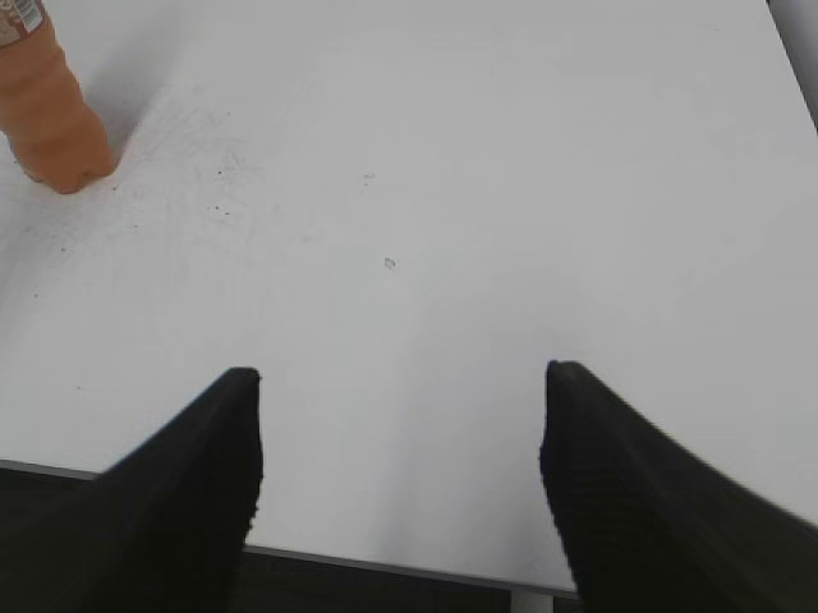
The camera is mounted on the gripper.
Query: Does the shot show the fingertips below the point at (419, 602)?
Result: No
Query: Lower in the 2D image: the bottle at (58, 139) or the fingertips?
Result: The fingertips
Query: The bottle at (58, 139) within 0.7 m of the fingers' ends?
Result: Yes
